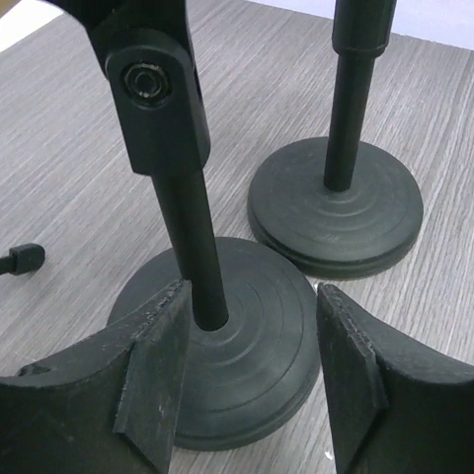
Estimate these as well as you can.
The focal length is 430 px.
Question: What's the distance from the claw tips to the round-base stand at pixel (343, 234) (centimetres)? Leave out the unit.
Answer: 10.7

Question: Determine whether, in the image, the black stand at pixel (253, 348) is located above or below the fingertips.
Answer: below

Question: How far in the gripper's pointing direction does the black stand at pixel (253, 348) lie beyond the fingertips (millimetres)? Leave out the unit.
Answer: 9

